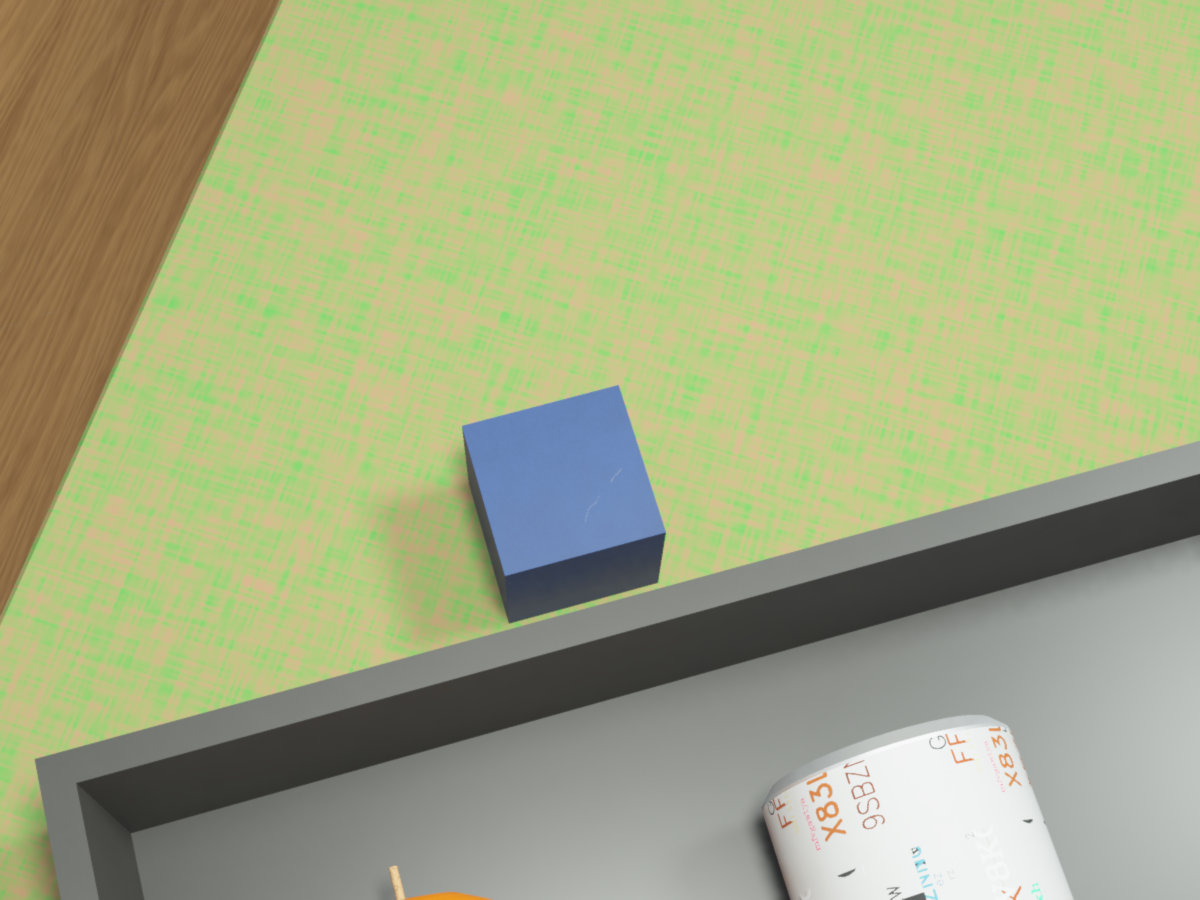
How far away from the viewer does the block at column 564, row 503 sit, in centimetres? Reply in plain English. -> I'd say 57.9 centimetres.
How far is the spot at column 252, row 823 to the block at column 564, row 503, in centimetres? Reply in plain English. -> 13.5 centimetres or so.
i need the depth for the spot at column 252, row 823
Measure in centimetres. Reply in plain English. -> The camera is 58.8 centimetres from the spot at column 252, row 823.
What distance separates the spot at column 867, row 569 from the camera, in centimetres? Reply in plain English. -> Around 55.1 centimetres.
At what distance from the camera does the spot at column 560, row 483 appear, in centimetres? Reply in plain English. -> Depth: 58.1 centimetres.
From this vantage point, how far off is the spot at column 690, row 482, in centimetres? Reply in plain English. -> The camera is 63.5 centimetres from the spot at column 690, row 482.
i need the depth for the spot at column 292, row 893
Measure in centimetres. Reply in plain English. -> Approximately 58.1 centimetres.
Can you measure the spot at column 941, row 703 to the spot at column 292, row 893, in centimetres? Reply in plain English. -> They're about 20.5 centimetres apart.
